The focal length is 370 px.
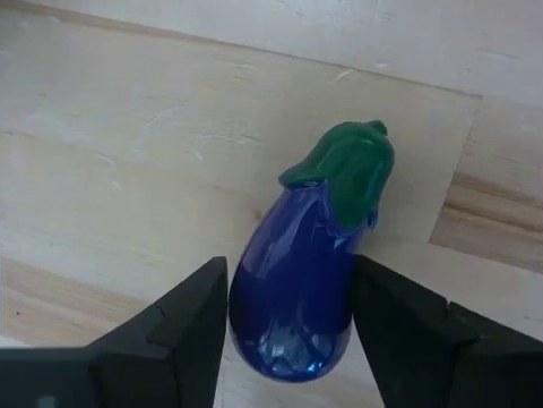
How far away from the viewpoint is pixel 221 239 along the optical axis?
0.411 feet

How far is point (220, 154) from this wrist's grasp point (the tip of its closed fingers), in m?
0.042

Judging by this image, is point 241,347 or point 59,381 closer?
point 59,381

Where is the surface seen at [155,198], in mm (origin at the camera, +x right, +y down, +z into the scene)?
(-40, -2, 126)

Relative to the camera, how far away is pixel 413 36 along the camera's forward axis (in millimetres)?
102

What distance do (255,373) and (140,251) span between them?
0.062 m

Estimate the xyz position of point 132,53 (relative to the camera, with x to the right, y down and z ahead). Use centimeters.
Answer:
(-4.5, -4.8, 11.6)

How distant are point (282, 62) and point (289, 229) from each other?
0.052 metres

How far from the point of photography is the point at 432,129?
0.349 feet

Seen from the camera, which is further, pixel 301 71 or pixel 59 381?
pixel 301 71

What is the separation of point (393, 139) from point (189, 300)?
73mm

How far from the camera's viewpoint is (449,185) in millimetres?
109

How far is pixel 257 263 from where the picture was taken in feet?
0.303

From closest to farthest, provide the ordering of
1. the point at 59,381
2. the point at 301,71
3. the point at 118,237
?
the point at 59,381
the point at 301,71
the point at 118,237

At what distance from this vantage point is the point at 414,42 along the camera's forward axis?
4.02 inches

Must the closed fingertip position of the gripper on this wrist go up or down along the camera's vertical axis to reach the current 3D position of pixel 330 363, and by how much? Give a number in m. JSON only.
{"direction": "down", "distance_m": 0.021}

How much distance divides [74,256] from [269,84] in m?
0.098

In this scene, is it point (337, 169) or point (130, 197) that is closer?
point (337, 169)

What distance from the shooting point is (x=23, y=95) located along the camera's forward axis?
126mm

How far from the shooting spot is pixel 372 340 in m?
0.089

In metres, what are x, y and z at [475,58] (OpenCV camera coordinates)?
(0.054, -0.039, 0.101)

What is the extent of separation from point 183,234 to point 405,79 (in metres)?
0.085

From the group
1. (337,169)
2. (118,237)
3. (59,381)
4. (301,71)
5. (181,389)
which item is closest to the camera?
(59,381)

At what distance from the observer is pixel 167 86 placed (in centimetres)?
11.6

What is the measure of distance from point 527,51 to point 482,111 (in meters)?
0.017

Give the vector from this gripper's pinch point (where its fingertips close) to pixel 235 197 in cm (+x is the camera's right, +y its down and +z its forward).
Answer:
(-1.7, -2.1, 1.1)

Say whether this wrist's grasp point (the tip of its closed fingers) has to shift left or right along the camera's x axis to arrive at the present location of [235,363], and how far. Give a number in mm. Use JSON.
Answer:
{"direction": "left", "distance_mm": 18}
